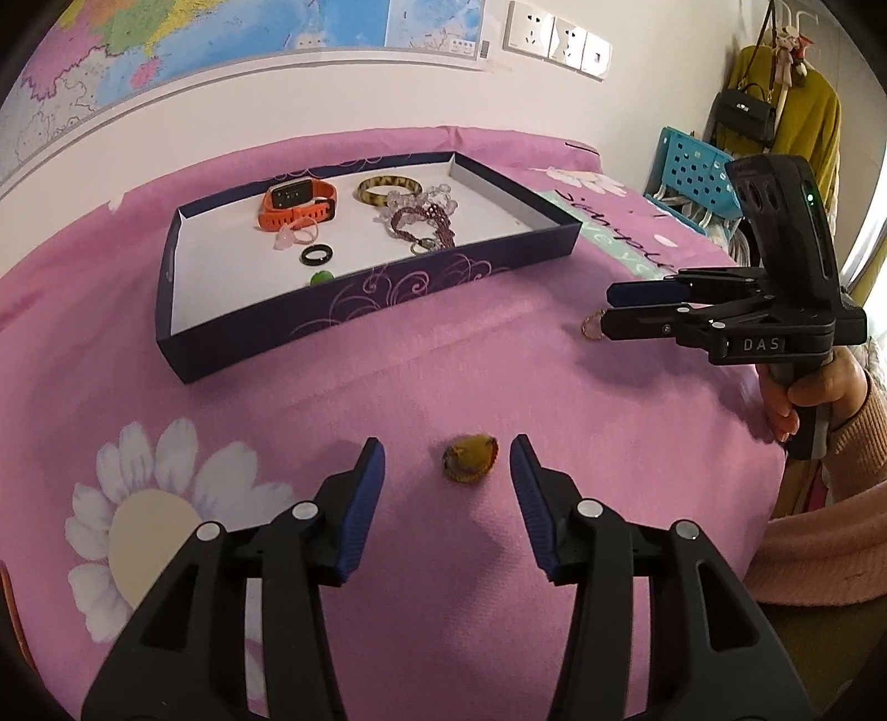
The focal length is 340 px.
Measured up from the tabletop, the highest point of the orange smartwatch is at 22 mm.
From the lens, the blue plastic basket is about 599 mm away.
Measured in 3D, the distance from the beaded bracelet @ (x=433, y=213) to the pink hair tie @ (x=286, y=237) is 121 mm.
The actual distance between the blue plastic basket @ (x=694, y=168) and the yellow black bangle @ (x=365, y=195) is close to 851 mm.
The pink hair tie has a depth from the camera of 220 mm.
